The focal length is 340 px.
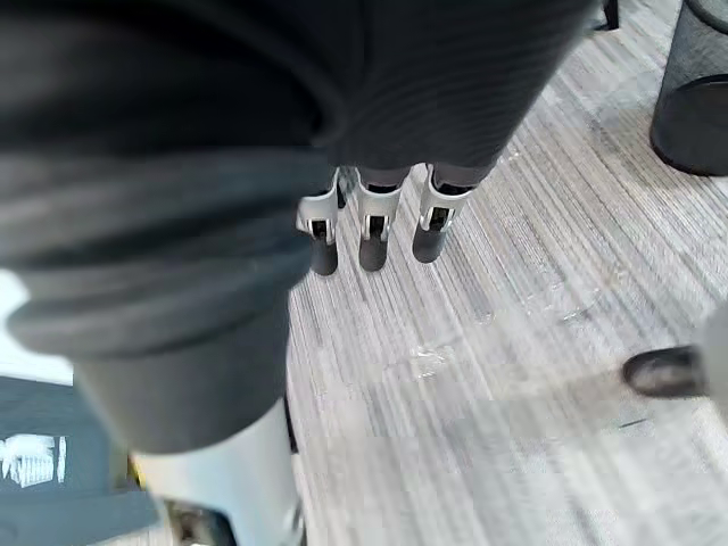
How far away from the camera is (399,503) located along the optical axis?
1.875ft

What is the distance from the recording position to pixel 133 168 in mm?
43

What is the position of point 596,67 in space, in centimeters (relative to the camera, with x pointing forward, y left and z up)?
(61.0, -43.6, 39.3)

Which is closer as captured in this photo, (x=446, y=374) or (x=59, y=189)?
(x=59, y=189)

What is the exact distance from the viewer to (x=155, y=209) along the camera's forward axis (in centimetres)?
4.6

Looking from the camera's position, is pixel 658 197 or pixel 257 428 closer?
pixel 257 428

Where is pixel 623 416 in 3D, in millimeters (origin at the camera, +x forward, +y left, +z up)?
(467, -369, -177)

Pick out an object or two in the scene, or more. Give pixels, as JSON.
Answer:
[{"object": "black mesh bin", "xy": [695, 92]}]

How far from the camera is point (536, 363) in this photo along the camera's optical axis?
1.748 ft

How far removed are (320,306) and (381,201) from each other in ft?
2.083

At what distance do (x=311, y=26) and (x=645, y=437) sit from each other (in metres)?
0.609

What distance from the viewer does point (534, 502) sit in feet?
1.595

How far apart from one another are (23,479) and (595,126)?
109.8cm

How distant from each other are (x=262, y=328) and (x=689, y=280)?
635mm

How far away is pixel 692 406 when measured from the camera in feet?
1.428

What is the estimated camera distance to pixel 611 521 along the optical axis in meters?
0.442

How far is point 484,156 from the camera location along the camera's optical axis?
89 mm

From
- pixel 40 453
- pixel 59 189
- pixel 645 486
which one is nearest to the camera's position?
pixel 59 189
